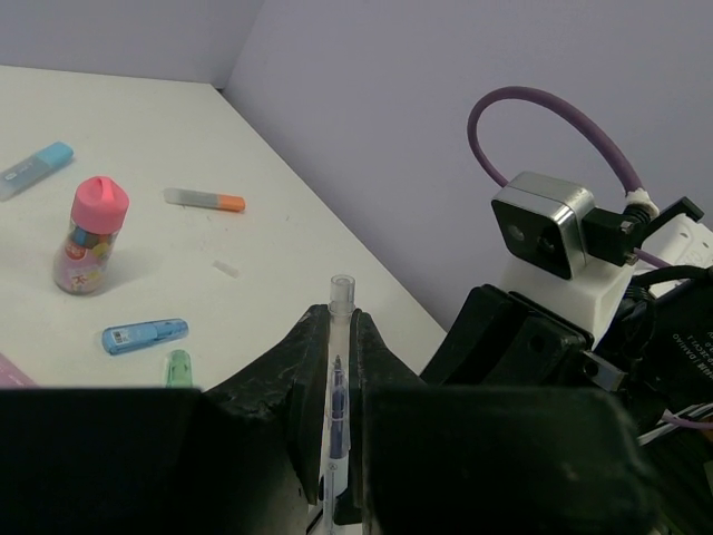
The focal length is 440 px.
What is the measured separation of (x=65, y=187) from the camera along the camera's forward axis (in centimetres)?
51.3

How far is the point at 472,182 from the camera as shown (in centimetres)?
73.1

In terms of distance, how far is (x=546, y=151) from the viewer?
2.179 feet

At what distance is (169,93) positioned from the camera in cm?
78.0

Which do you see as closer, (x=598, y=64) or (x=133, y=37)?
(x=598, y=64)

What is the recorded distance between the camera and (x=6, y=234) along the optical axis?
1.429 feet

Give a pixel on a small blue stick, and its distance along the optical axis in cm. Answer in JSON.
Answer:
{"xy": [146, 334], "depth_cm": 43.8}

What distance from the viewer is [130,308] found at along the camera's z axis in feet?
1.515

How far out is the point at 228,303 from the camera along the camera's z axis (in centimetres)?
54.3

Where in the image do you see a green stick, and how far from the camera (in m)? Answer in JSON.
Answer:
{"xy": [179, 367], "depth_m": 0.441}

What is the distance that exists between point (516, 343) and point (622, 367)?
0.266ft

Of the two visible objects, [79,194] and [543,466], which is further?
[79,194]

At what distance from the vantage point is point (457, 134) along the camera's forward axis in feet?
2.368

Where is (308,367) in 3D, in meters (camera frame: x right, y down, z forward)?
(-0.010, 0.020, 0.092)

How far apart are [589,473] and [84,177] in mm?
636

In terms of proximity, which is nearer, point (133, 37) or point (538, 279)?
point (538, 279)

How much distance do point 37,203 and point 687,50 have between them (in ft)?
2.638

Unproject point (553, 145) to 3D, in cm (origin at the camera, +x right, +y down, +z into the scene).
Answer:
(29.8, -19.1, 65.8)

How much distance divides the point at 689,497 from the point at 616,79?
305.8cm
